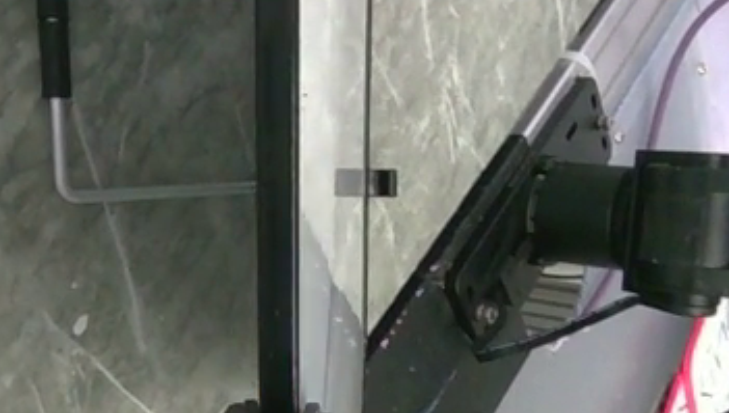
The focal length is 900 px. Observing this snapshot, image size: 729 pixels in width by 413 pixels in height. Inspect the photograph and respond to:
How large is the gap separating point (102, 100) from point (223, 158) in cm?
6.3

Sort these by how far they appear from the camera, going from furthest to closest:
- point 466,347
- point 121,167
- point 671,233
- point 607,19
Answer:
point 607,19
point 466,347
point 671,233
point 121,167

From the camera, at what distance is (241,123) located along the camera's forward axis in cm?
38.9

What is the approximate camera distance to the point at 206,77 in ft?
1.223

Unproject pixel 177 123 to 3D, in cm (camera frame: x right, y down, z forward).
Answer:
(-7.5, -3.3, 36.3)

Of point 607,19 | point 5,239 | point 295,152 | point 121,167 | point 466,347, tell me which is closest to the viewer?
point 295,152

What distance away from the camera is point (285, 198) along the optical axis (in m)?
0.125

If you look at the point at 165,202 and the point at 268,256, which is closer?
the point at 268,256

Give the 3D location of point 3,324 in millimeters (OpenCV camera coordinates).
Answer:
(-127, 41, 307)

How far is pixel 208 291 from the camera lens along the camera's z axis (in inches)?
15.00

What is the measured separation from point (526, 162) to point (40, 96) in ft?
1.069

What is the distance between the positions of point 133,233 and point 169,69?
0.066 m

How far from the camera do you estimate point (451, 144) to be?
515 mm

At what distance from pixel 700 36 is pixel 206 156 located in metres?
0.544

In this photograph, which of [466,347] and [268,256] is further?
[466,347]

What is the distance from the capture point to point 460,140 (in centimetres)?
52.0

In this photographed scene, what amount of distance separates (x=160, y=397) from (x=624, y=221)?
29.1 cm

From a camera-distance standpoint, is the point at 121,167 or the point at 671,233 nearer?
the point at 121,167

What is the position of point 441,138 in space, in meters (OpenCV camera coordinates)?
(0.042, -0.037, 0.505)

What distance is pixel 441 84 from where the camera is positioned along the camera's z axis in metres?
0.503

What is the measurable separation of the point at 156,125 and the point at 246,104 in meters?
0.048

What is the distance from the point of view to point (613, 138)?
2.195 feet

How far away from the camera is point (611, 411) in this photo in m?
0.719
